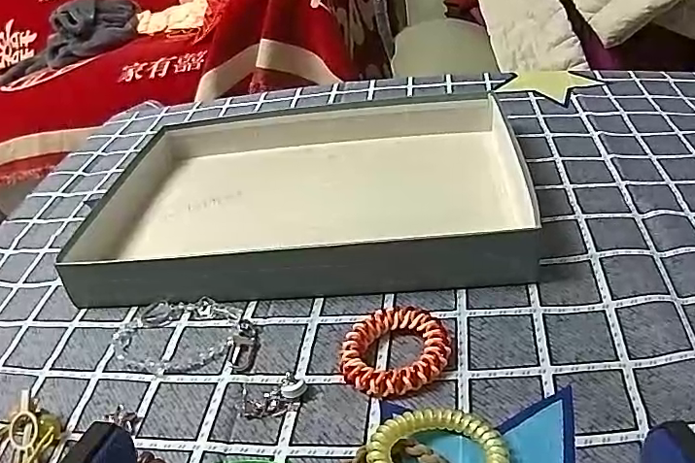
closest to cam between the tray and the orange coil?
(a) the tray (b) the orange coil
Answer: (b) the orange coil
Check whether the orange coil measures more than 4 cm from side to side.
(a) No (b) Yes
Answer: (b) Yes
